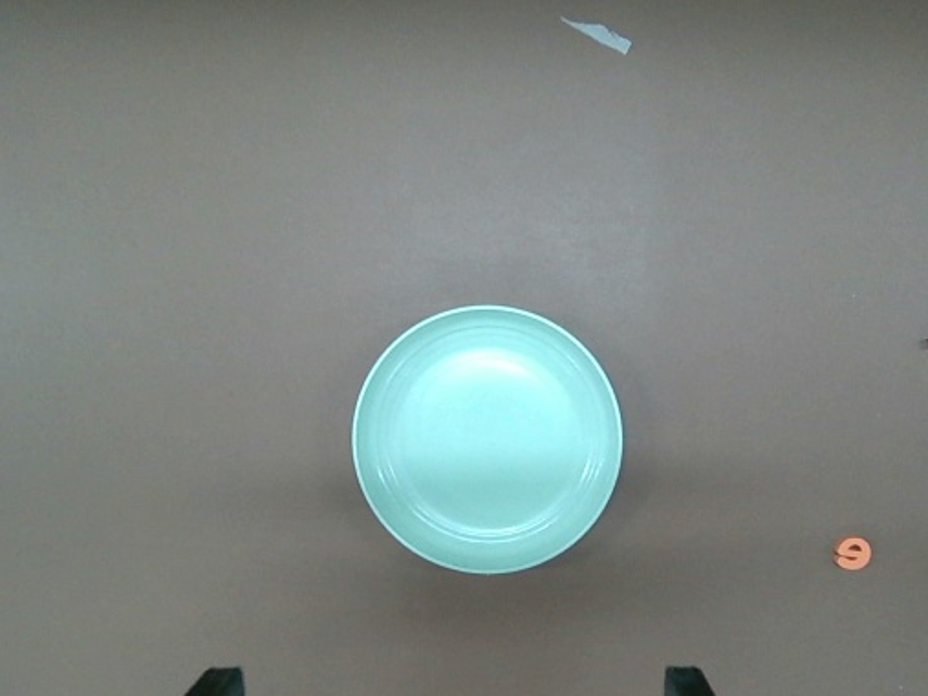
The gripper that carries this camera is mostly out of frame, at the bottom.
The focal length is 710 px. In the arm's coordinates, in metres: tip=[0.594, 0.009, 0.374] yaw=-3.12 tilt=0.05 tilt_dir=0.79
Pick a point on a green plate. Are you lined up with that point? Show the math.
Green plate: at (485, 416)
Going straight down, the gripper lands at: (507, 434)
Offset right in the image ≈ -0.017 m
Offset up in the image ≈ 0.014 m
Image right, in the arm's axes = (cos(yaw), sin(yaw)) = (cos(-3.12), sin(-3.12)) = (-1.000, -0.022)
Image up, in the arm's axes = (-sin(yaw), cos(yaw)) = (0.022, -1.000)
Move = offset right × image right + offset up × image up = -0.017 × (-1.000, -0.022) + 0.014 × (0.022, -1.000) = (0.017, -0.014) m
Target = tip + move = (0.594, 0.009) + (0.017, -0.014) = (0.611, -0.005) m
Distance to move = √(0.017² + (-0.014)²) = 0.022 m
Lined up (within 0.02 m)? 0.022 ≥ 0.02, so no
